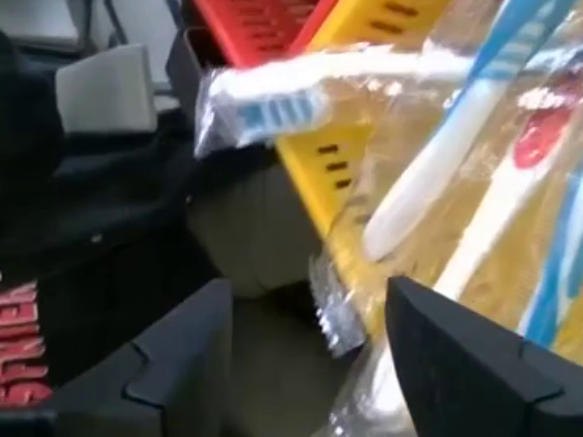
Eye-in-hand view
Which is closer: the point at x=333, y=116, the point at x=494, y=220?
the point at x=494, y=220
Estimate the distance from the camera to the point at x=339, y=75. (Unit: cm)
14 cm
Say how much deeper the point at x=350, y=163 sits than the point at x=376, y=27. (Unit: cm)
3 cm
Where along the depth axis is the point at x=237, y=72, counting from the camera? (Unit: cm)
15 cm
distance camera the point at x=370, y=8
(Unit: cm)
14 cm
